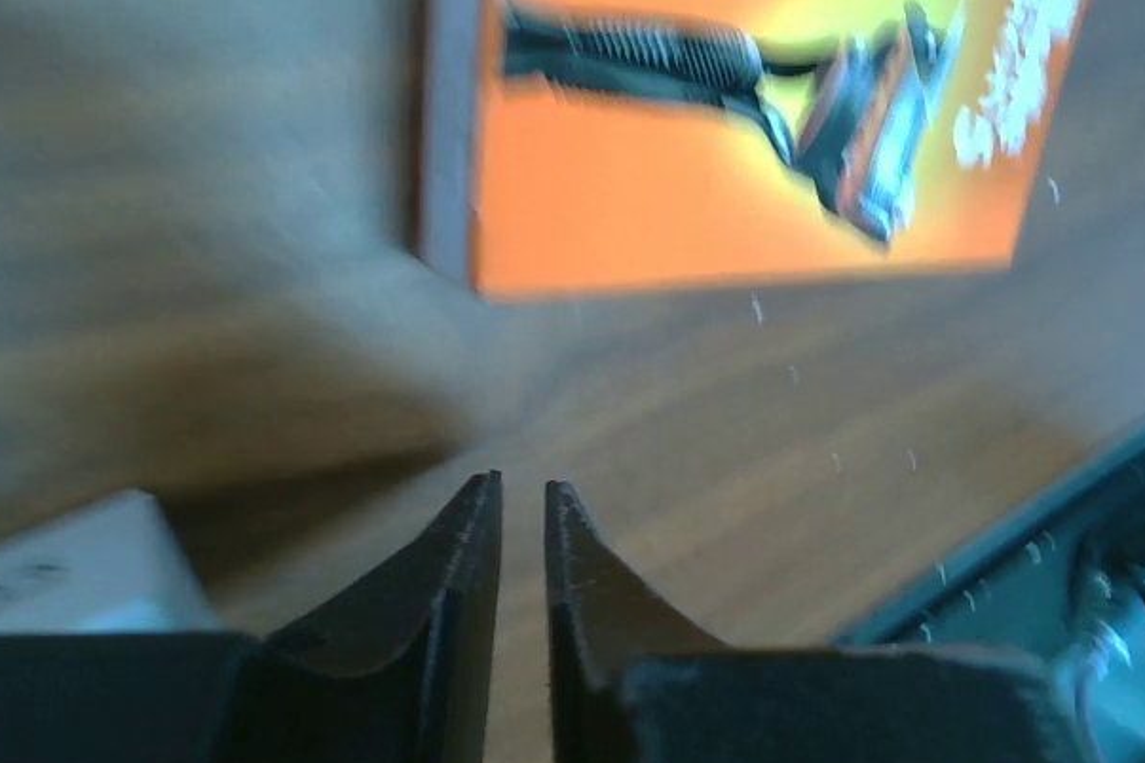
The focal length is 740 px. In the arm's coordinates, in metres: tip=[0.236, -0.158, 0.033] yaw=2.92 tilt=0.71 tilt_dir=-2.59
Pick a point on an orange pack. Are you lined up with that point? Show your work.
Orange pack: at (678, 95)
Spot straight below the gripper: (467, 442)
Error right in the image ~ 0.034 m
Error up in the image ~ 0.074 m
Image right, in the arm's axes = (cos(yaw), sin(yaw)) = (cos(2.92), sin(2.92)) = (-0.976, 0.220)
Image up, in the arm's axes = (-sin(yaw), cos(yaw)) = (-0.220, -0.976)
Move = error right * image right + error up * image up = 0.034 * (-0.976, 0.220) + 0.074 * (-0.220, -0.976) = (-0.049, -0.065) m
Goal = tip + move = (0.236, -0.158) + (-0.049, -0.065) = (0.187, -0.223) m
Distance to move = sqrt((-0.049)**2 + (-0.065)**2) = 0.081 m
Lined up (within 0.02 m)? 0.081 >= 0.02, so no
